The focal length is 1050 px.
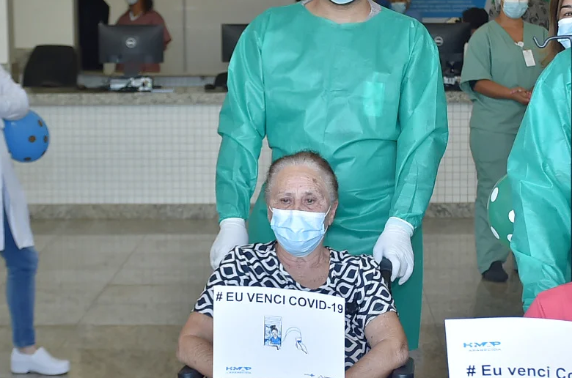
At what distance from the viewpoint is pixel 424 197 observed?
2.47 meters

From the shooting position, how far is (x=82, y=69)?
10137 mm

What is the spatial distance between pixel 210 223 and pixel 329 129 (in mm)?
4539

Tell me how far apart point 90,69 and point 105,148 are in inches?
134

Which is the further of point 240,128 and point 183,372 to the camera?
point 240,128

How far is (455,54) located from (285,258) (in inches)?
203

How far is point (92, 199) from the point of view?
23.2 feet

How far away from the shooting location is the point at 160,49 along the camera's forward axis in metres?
7.48

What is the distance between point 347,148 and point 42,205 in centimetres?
487

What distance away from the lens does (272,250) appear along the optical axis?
7.52ft

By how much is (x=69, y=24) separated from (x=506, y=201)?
8141 millimetres

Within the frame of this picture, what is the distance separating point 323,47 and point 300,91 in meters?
0.12

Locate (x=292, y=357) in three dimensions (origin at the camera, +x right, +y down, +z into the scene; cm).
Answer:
(1, 31, 193)

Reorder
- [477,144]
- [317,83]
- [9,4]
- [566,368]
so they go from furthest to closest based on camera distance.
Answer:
[9,4], [477,144], [317,83], [566,368]

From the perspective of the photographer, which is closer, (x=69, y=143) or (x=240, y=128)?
(x=240, y=128)

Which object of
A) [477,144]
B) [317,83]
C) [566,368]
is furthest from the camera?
[477,144]

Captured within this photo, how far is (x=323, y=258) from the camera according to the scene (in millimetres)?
2300

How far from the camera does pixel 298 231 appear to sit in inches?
86.7

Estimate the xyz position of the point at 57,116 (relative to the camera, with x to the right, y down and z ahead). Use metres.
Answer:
(-1.48, -0.47, 6.92)

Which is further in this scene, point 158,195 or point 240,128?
point 158,195

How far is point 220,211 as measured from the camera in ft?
8.23

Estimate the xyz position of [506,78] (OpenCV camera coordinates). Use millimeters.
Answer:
(1092, -551, 5162)

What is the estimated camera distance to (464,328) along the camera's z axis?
1.49 meters
